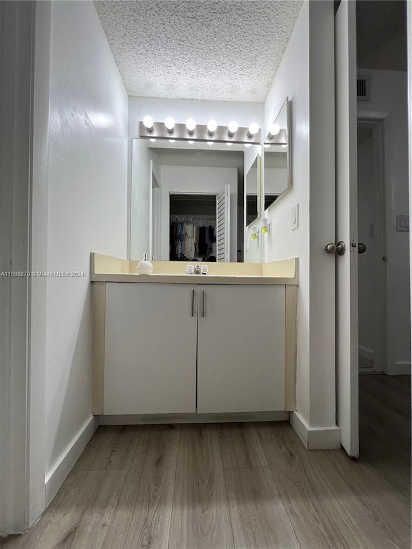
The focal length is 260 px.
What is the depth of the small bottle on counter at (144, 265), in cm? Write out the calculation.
Endpoints: (145, 253), (145, 274)
True span ≈ 13.0 cm
Span in the image = 274 − 253 = 21 px
Depth = focal length × true span ÷ span in the image = 260 × 13.0 ÷ 21 = 161.0 cm
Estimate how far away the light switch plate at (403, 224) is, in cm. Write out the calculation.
Endpoints: (402, 214), (402, 232)
True span ≈ 14.2 cm
Span in the image = 232 − 214 = 18 px
Depth = focal length × true span ÷ span in the image = 260 × 14.2 ÷ 18 = 205.1 cm
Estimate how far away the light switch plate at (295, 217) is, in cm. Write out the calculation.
Endpoints: (294, 205), (294, 229)
True span ≈ 12.9 cm
Span in the image = 229 − 205 = 24 px
Depth = focal length × true span ÷ span in the image = 260 × 12.9 ÷ 24 = 139.8 cm
